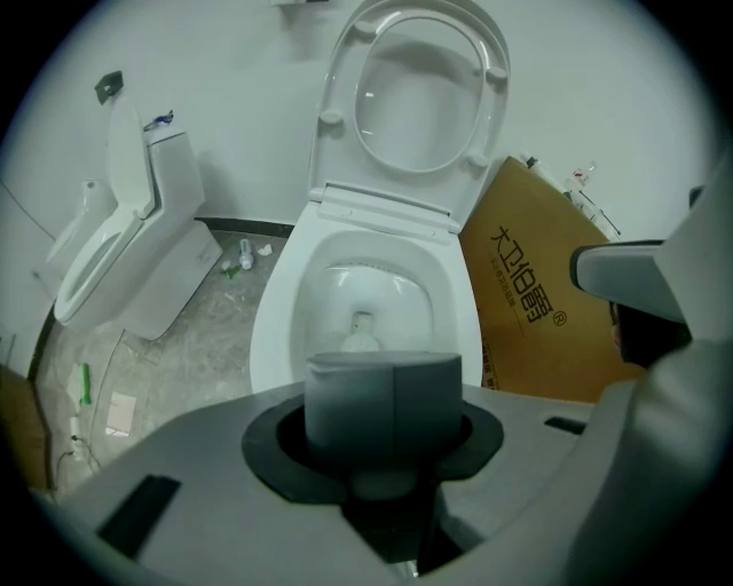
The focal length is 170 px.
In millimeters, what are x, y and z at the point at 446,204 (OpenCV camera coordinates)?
(186, -208, 366)

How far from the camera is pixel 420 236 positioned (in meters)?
0.365

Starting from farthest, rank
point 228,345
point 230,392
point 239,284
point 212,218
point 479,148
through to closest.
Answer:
point 212,218 → point 239,284 → point 228,345 → point 230,392 → point 479,148

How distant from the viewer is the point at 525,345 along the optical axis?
1.158ft

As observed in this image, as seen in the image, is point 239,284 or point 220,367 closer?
point 220,367

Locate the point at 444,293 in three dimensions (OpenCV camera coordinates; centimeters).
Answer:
(14.9, 0.4, 31.8)

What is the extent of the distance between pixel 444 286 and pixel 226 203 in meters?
1.074

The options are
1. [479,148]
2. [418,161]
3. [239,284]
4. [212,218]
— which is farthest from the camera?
[212,218]

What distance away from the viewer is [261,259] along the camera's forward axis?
77.5 cm

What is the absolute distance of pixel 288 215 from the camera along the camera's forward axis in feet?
2.538

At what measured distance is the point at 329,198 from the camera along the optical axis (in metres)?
0.348

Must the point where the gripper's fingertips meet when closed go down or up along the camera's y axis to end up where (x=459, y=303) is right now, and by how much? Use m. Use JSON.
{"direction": "up", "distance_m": 0.031}

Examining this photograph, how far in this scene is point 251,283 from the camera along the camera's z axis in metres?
0.695

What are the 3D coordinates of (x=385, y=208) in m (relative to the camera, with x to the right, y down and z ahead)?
(0.039, -0.183, 0.360)

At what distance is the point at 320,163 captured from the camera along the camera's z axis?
315 mm

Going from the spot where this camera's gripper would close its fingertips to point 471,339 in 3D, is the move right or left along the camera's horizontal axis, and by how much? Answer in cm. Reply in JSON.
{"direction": "right", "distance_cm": 15.7}

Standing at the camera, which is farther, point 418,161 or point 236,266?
point 236,266

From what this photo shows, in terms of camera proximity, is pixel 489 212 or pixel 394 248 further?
pixel 489 212

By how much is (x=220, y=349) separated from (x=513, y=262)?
3.439 ft

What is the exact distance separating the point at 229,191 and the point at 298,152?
434mm

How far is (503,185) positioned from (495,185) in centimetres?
4.8

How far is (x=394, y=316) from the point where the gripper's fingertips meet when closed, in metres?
0.371

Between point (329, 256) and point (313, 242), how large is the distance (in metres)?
0.062

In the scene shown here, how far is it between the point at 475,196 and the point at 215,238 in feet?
4.031

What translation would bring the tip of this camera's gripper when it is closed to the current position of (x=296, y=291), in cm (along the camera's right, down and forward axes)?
(-11.2, -5.3, 13.0)

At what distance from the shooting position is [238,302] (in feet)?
2.085

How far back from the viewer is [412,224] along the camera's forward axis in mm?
371
